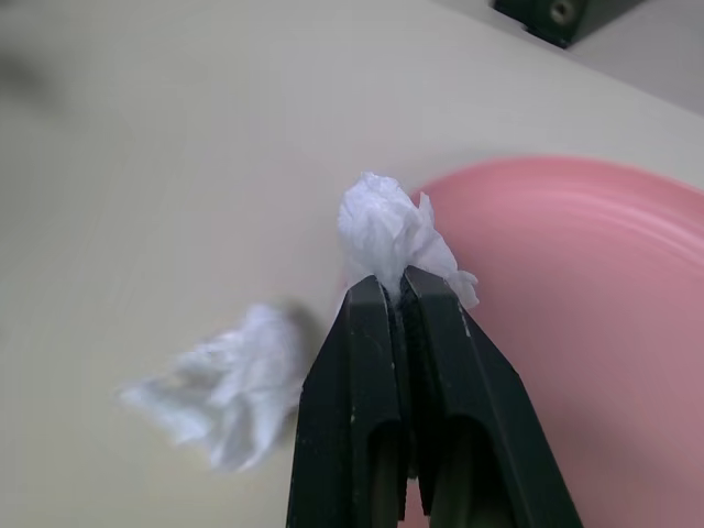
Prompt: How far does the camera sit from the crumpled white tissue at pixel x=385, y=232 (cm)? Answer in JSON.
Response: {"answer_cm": 9.8}

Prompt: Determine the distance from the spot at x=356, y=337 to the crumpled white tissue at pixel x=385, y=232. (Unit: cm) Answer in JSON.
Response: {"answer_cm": 3.6}

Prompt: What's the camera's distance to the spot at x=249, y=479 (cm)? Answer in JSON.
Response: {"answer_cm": 14.0}

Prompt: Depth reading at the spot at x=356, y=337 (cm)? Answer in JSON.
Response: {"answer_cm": 6.8}

